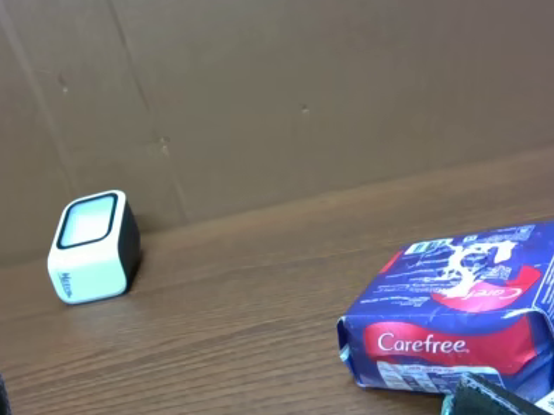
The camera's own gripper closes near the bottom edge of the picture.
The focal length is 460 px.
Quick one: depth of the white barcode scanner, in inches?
20.4 inches

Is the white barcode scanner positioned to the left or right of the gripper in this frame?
Left

